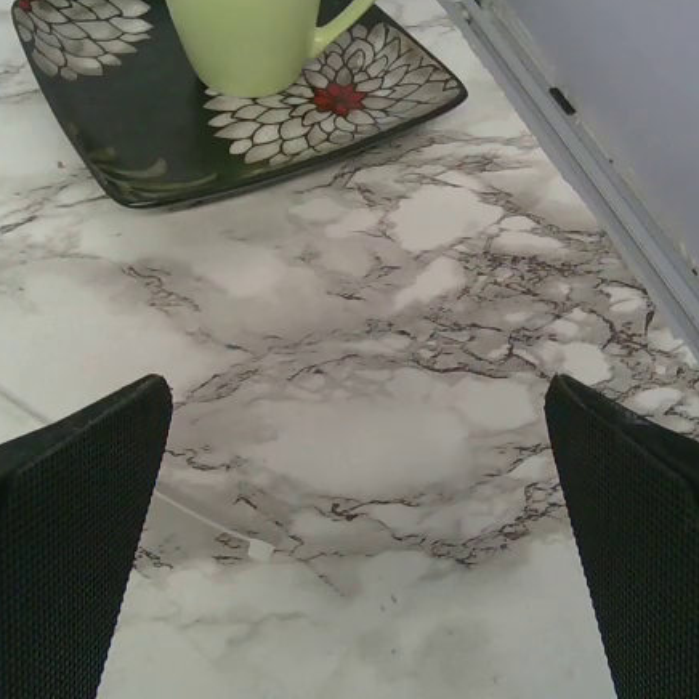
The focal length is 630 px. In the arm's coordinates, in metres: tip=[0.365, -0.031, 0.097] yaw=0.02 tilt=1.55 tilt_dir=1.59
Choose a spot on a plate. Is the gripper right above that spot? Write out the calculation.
Plate: pixel (141, 106)
Where the gripper would land: (342, 524)
Error right in the picture: about -0.110 m
Error up in the picture: about 0.209 m
Picture right, in the arm's axes = (cos(yaw), sin(yaw)) = (cos(0.02), sin(0.02)) = (1.000, 0.020)
Picture up, in the arm's axes = (-sin(yaw), cos(yaw)) = (-0.020, 1.000)
Move = error right * picture right + error up * picture up = -0.110 * (1.000, 0.020) + 0.209 * (-0.020, 1.000) = (-0.114, 0.207) m
New position = tip + move = (0.365, -0.031) + (-0.114, 0.207) = (0.251, 0.176) m
Length of the move = sqrt((-0.114)^2 + 0.207^2) = 0.236 m
Lined up (within 0.02 m)? 0.236 >= 0.02, so no
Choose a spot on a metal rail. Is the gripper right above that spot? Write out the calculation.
Metal rail: pixel (622, 202)
Where the gripper would land: (342, 524)
Error right in the picture: about 0.150 m
Error up in the picture: about 0.186 m
Picture right, in the arm's axes = (cos(yaw), sin(yaw)) = (cos(0.02), sin(0.02)) = (1.000, 0.020)
Picture up, in the arm's axes = (-sin(yaw), cos(yaw)) = (-0.020, 1.000)
Move = error right * picture right + error up * picture up = 0.150 * (1.000, 0.020) + 0.186 * (-0.020, 1.000) = (0.146, 0.189) m
New position = tip + move = (0.365, -0.031) + (0.146, 0.189) = (0.511, 0.158) m
Length of the move = sqrt(0.146^2 + 0.189^2) = 0.239 m
Lined up (within 0.02 m)? 0.239 >= 0.02, so no
